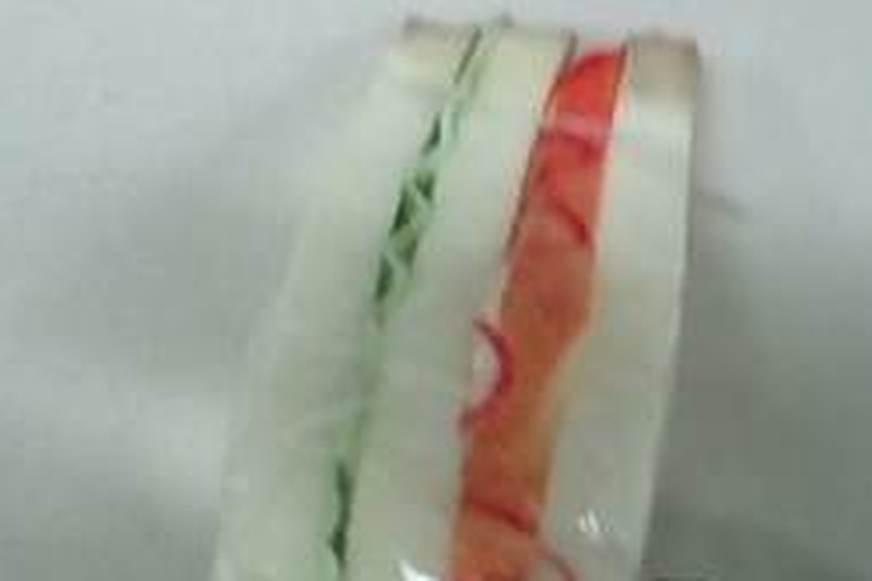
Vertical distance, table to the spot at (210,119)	0 cm.
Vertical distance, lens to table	22 cm.
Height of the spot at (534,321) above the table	5 cm.
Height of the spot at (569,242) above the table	4 cm.
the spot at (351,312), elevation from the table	5 cm.
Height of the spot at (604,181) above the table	3 cm.
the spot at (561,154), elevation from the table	3 cm.
